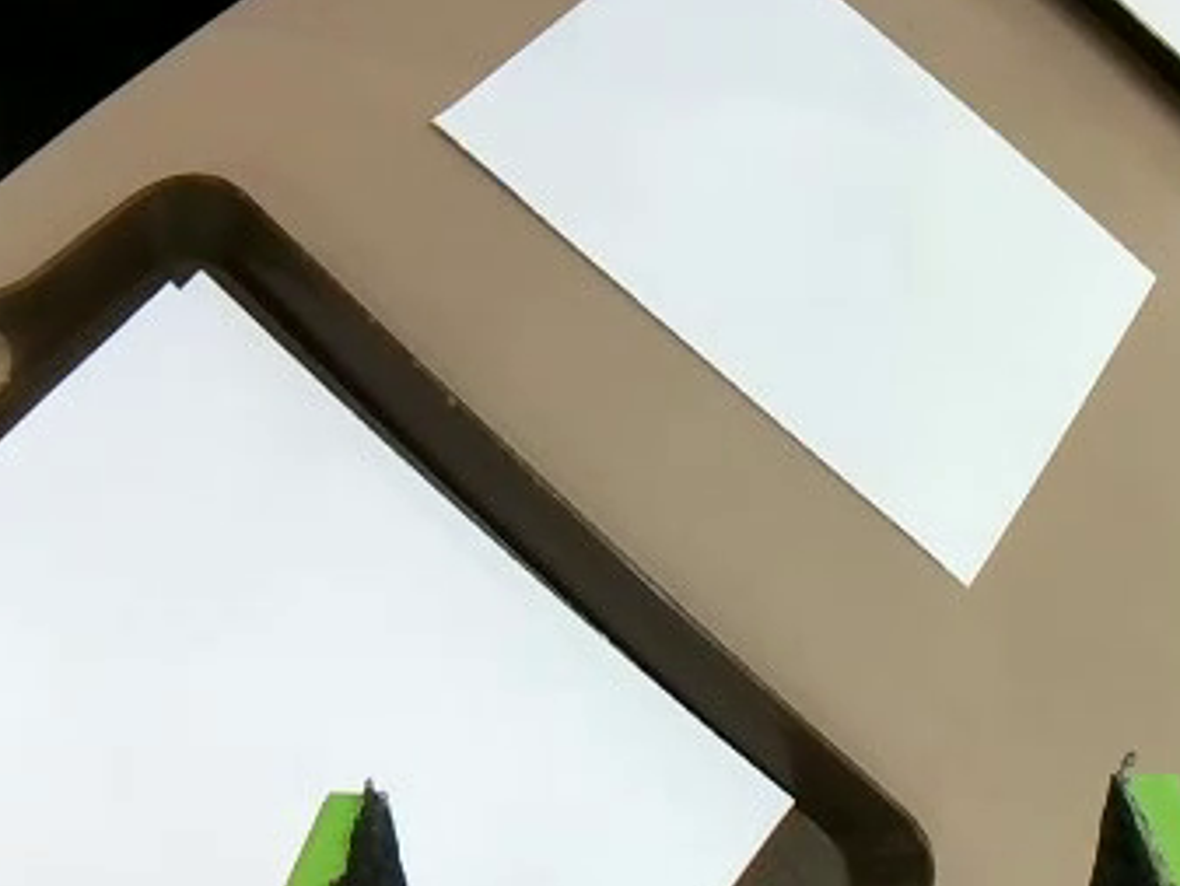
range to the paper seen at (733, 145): 55.2 cm
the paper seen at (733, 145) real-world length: 29.4 cm
